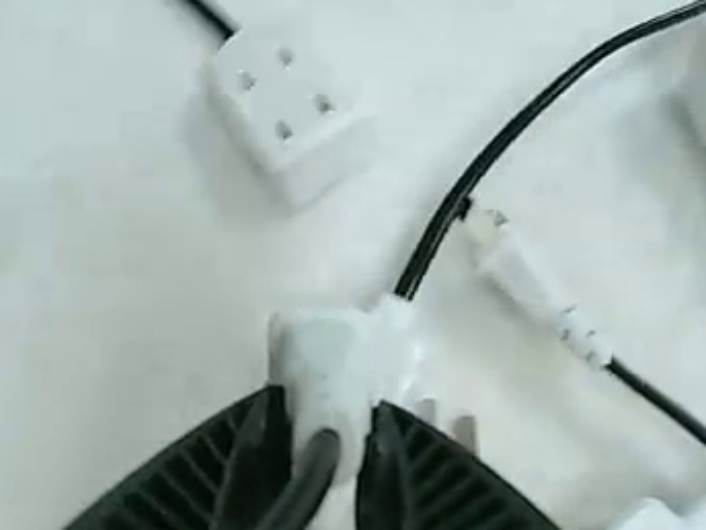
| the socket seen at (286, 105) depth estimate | 0.24 meters. |
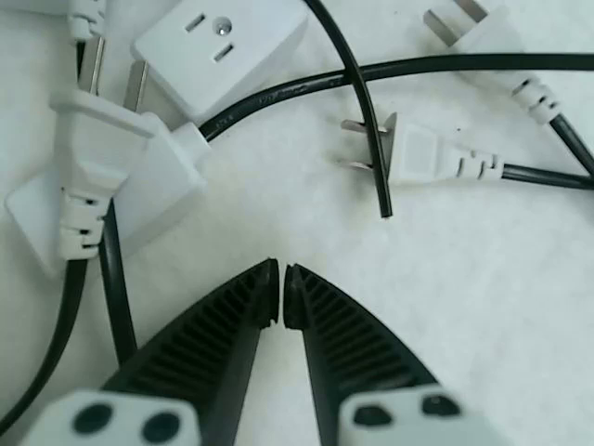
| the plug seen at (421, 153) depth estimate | 0.13 meters. |
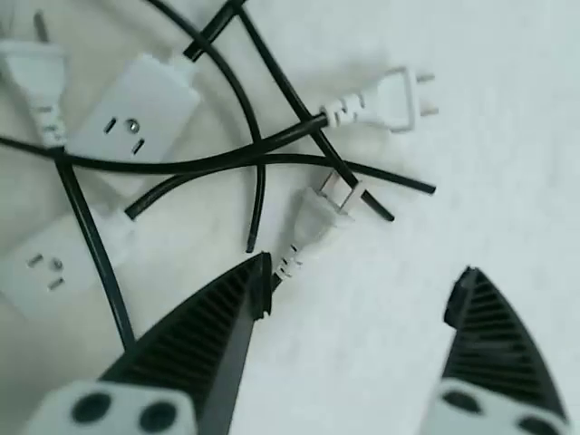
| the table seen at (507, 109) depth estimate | 0.17 meters. |
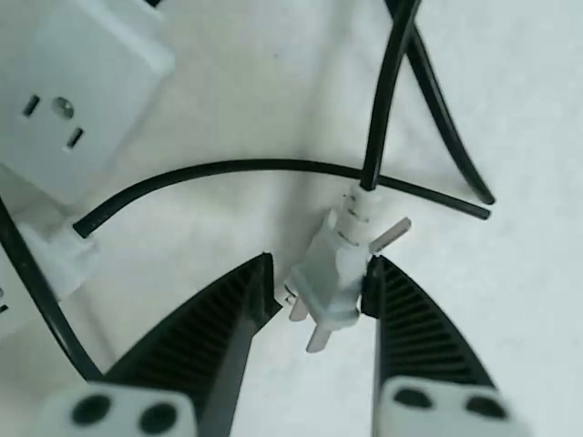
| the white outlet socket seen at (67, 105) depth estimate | 0.10 meters. |
